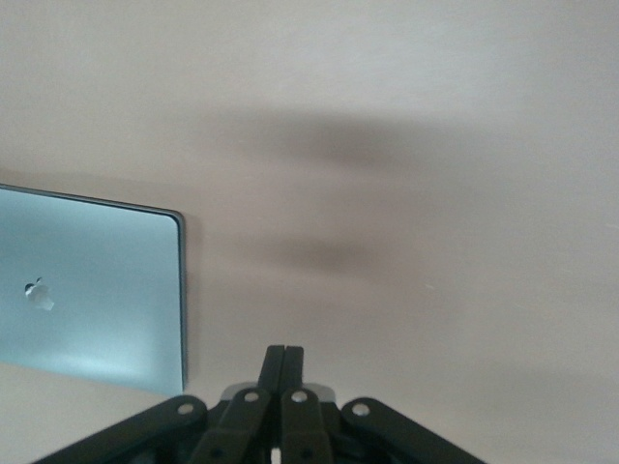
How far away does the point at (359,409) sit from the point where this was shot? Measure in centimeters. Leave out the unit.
10.8
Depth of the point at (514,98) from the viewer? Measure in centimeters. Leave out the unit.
27.0
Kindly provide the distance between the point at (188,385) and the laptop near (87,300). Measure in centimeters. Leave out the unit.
13.7
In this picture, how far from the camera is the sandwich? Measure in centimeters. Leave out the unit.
Sandwich not visible.
